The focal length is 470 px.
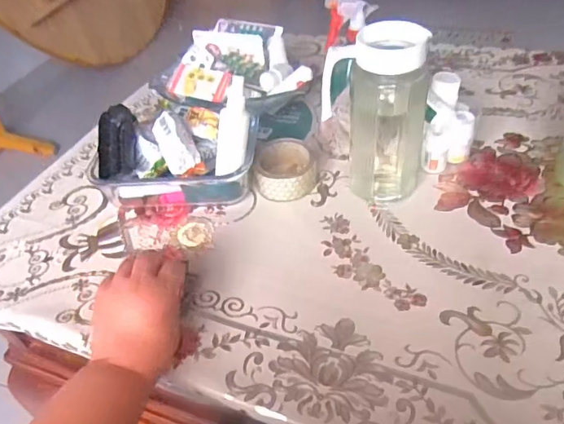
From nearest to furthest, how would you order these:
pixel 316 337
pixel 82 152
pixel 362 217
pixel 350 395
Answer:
pixel 350 395, pixel 316 337, pixel 362 217, pixel 82 152

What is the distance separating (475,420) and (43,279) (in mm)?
492

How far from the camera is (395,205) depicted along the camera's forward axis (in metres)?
0.598

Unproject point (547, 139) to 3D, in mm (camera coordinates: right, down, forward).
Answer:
(380, -104, 670)

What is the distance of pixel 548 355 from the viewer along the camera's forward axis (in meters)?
0.436

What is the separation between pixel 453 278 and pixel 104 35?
205.0cm

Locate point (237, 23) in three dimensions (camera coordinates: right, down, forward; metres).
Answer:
(-0.080, -0.337, 0.843)

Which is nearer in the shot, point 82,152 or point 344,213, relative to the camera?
point 344,213

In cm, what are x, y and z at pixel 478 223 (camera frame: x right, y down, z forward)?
(23.7, 1.3, 56.4)

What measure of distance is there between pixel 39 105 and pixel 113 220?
1.628 metres

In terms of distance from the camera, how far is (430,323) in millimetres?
473

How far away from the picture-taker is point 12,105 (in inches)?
74.98

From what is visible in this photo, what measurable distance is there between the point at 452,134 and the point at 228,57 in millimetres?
365

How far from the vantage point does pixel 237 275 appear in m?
0.546

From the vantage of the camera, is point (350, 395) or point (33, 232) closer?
point (350, 395)

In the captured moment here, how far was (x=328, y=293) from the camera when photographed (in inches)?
20.18

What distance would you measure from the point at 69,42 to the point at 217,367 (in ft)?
6.095

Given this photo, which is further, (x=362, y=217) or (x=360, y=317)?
(x=362, y=217)

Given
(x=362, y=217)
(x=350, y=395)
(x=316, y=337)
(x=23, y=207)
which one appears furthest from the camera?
(x=23, y=207)

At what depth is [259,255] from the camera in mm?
565

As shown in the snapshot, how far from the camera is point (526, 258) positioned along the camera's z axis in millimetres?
519

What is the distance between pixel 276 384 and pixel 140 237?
0.892ft

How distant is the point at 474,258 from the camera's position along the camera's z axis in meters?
0.530
